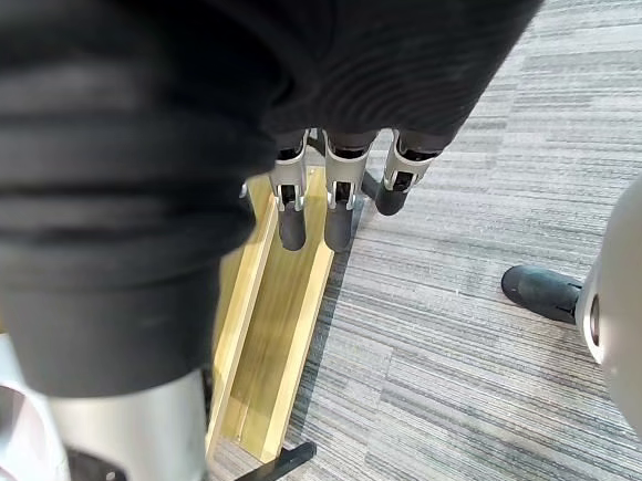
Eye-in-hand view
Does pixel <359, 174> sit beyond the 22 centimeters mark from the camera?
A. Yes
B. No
B
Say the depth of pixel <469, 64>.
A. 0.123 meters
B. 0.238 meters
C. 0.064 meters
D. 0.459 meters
C
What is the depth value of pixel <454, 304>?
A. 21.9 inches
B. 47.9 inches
A
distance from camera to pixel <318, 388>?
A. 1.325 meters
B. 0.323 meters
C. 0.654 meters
C
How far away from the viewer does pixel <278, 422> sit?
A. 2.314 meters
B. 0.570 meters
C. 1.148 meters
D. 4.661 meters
B
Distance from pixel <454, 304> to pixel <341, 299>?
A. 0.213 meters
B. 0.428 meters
A
